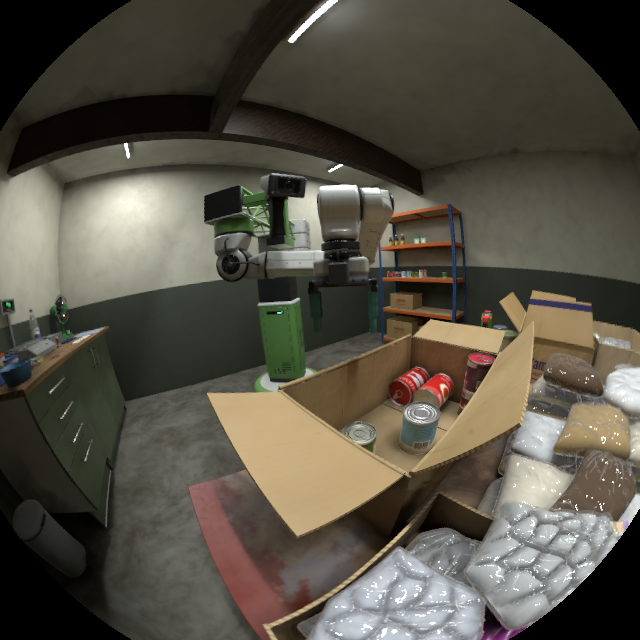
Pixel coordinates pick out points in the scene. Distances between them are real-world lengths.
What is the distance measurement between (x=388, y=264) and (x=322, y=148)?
2.174m

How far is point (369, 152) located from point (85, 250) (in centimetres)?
310.0

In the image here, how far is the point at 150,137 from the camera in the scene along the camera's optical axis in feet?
2.577

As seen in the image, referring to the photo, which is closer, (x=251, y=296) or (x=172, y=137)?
(x=172, y=137)

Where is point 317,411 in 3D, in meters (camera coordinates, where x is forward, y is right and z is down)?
(0.415, -0.005, 0.180)

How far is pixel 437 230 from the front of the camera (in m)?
2.530

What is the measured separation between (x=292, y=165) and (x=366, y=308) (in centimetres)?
250.0

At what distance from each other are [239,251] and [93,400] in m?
1.536

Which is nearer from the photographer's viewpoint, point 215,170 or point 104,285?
point 104,285

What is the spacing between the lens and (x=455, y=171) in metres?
2.055

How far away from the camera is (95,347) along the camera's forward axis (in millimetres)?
1088

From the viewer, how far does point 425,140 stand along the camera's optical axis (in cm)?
165.0

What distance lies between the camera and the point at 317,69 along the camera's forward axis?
31.29 inches

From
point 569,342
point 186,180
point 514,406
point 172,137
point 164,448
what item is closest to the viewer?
point 514,406

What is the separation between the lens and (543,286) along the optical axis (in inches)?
61.25

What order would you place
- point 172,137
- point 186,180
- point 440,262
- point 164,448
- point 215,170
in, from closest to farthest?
point 172,137, point 164,448, point 186,180, point 215,170, point 440,262

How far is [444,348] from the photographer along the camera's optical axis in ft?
1.659

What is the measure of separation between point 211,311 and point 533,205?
3813mm

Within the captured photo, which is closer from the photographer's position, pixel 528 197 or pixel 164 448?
pixel 164 448

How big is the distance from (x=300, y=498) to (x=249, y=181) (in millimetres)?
2907

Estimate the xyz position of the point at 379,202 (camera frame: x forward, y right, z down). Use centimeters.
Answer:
(33.5, 10.1, -19.9)

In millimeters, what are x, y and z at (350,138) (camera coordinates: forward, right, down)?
(1661, 297, -1765)

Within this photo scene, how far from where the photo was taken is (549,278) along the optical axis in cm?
147.6
